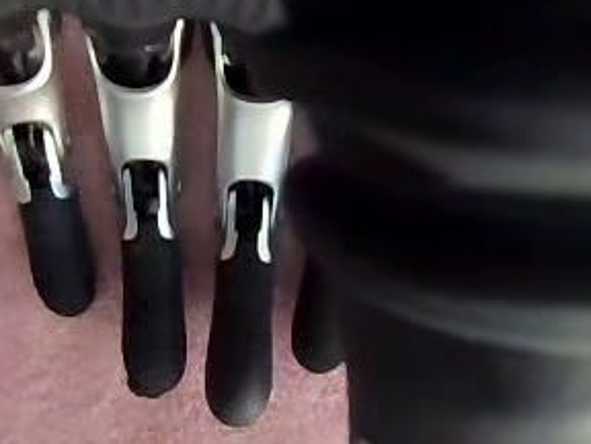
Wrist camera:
- What depth would a depth sensor at the camera report for the point at <450, 200>?
- 0.058 metres
- For the log: distance between the point at <503, 239> and the point at <561, 393>?
- 0.016 metres
- What's the spatial distance between the point at <349, 144> and the point at <450, 200>?
- 0.011 metres
- What's the extra depth of the point at <3, 114> beyond the point at <349, 144>?
- 0.050 metres
- So how far away from us is the point at <536, 387> in this picture?
- 0.060 metres
